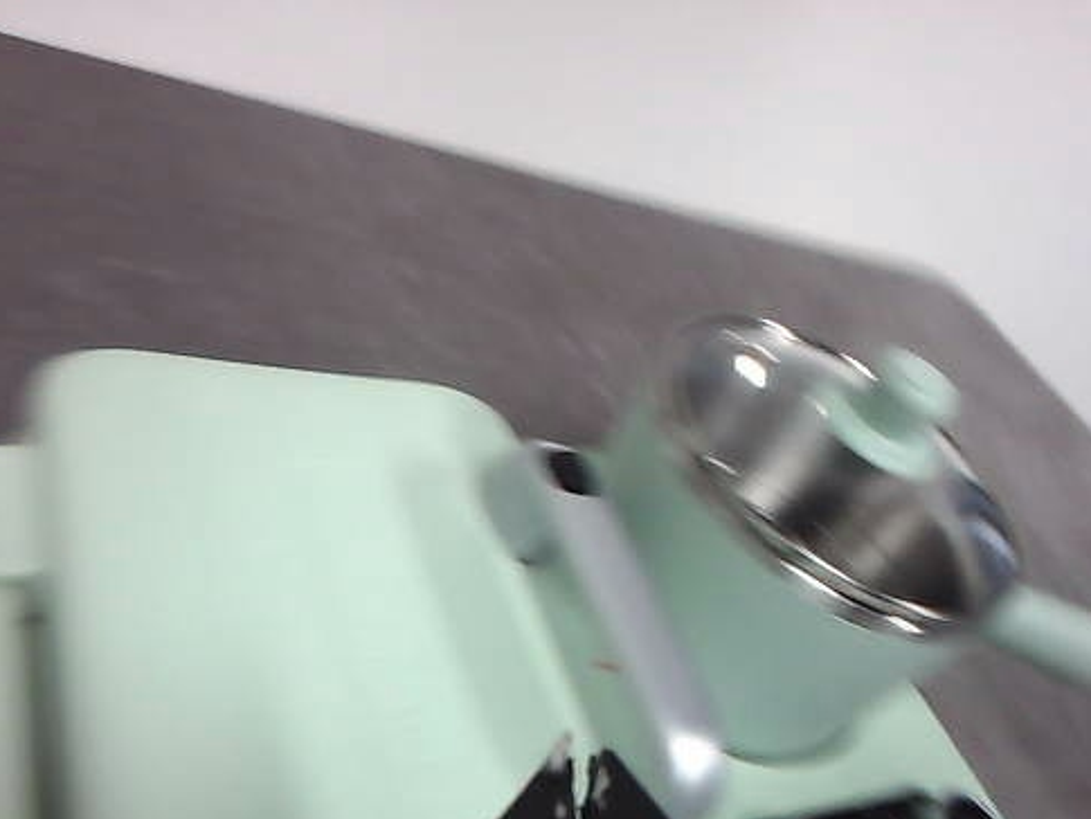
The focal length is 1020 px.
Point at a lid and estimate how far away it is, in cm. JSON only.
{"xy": [822, 448], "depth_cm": 36.8}
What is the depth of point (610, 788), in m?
0.109
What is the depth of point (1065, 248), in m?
1.099
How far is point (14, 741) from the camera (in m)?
0.248
